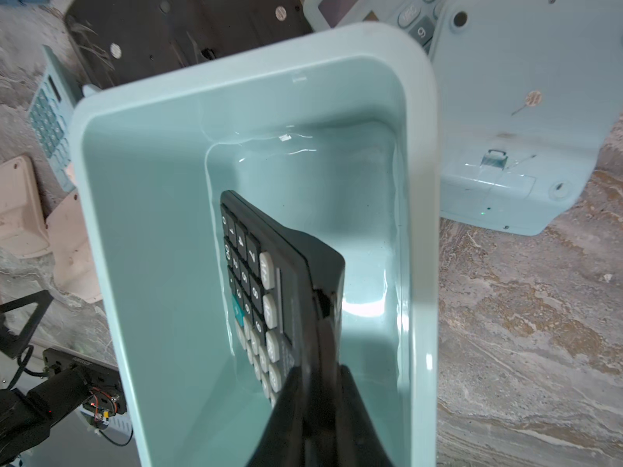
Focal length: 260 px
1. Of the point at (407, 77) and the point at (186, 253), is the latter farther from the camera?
yes
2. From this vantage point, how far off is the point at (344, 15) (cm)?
20 cm
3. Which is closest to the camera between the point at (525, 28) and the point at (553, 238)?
the point at (525, 28)
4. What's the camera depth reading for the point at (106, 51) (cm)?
27 cm
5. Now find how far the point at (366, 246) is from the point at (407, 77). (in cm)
18 cm
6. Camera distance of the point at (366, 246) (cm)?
27 cm
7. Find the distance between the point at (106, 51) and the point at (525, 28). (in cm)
37 cm
